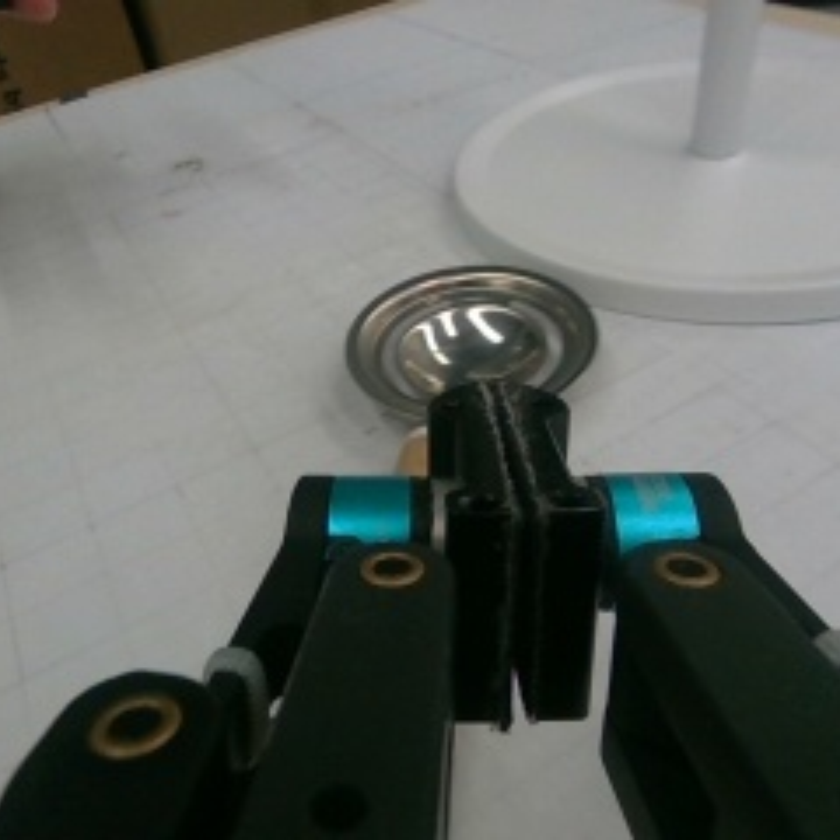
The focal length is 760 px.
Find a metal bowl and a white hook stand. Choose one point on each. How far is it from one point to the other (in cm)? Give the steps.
Metal bowl: pixel (467, 323), depth ≈ 23.3 cm
White hook stand: pixel (827, 204), depth ≈ 25.4 cm
Gap across the image ≈ 13.0 cm
Depth gap = 25.4 - 23.3 = 2.1 cm
Distance = √(gap across the image² + depth gap²) = √(13.0² + 2.1²) = 13.2 cm
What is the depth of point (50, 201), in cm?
38.1
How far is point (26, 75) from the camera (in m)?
1.66
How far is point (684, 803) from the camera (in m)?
0.06
